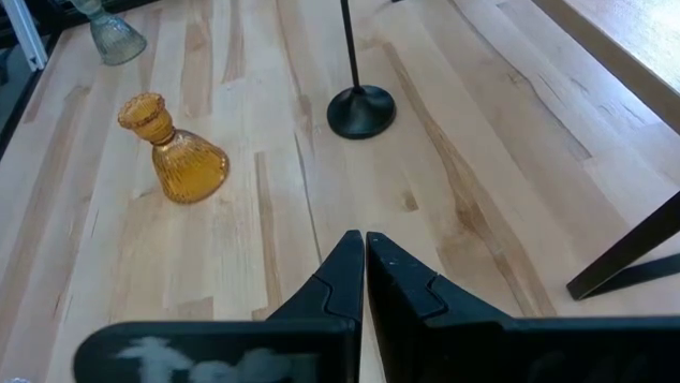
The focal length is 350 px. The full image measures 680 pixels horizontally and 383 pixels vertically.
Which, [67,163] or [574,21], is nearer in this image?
[574,21]

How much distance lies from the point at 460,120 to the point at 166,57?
404 millimetres

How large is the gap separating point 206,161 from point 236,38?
0.779 ft

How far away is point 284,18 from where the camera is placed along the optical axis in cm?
47.9

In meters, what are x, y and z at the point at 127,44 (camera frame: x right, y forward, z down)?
(-0.304, 0.493, -0.210)

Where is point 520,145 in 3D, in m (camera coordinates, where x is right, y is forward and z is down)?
(0.153, 0.297, -0.039)

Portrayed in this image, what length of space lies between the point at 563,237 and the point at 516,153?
0.261 ft

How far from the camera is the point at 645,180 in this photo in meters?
0.260

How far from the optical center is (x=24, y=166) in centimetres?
40.4

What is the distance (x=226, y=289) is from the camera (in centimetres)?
27.3

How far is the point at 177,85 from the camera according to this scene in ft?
1.438

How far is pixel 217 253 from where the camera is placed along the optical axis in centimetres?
29.2

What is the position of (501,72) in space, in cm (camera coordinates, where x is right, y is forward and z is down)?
(16.0, 34.8, -11.8)

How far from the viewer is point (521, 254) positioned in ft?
0.808

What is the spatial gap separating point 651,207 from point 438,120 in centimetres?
17.1

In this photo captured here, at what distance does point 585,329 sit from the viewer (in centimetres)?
3.5

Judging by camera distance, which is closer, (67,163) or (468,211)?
(468,211)

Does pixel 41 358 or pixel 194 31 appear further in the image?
pixel 194 31

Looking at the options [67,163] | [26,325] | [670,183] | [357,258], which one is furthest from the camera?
[67,163]

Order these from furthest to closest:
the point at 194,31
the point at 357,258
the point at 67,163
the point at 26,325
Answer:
the point at 194,31
the point at 67,163
the point at 26,325
the point at 357,258

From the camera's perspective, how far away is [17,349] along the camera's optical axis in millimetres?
276

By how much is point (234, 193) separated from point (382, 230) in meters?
0.143

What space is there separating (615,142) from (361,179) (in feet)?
0.678
